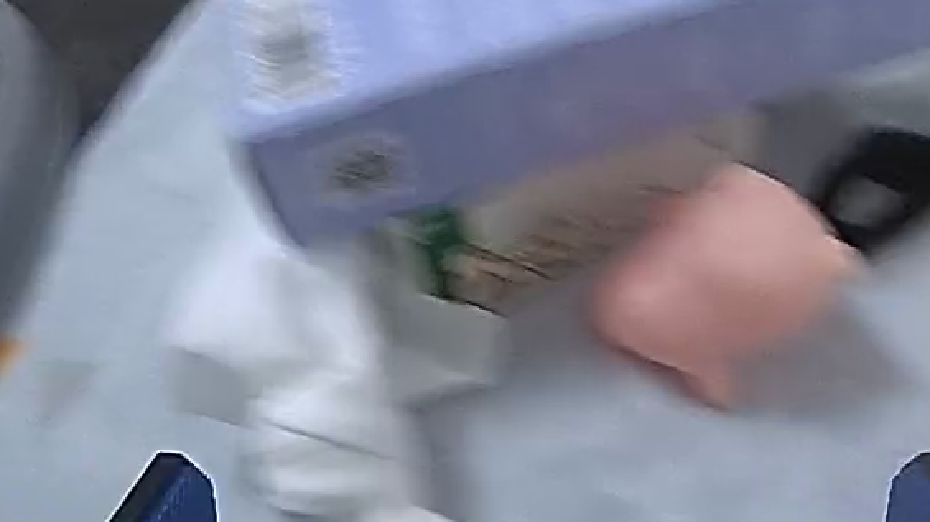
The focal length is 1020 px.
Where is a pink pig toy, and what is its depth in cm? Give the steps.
Pixel: (741, 261)
Edges: (656, 222), (777, 341)
Size in the image = √((777 - 656)² + (341 - 222)²) = 170 px
Actual size ≈ 3.0 cm
Depth = focal length × actual size / size in the image = 1020 × 3.0 / 170 = 18.0 cm
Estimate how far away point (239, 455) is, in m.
0.200
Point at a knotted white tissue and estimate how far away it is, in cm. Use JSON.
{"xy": [283, 351], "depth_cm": 17.2}
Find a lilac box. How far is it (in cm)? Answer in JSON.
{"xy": [430, 68], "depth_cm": 16.4}
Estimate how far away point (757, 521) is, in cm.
17.6
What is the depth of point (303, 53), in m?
0.172
